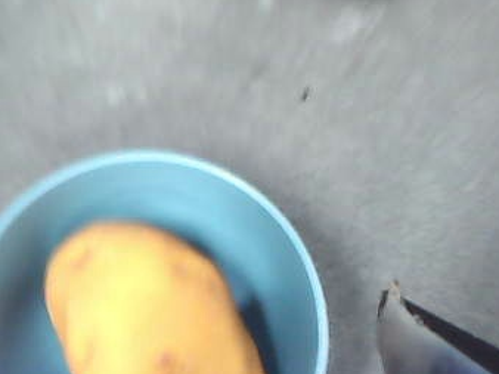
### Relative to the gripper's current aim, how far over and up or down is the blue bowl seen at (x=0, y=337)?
2.1in to the left, 2.6in down.

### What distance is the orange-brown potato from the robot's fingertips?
3.3in.

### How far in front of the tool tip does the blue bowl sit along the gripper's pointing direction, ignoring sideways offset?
3.4in.

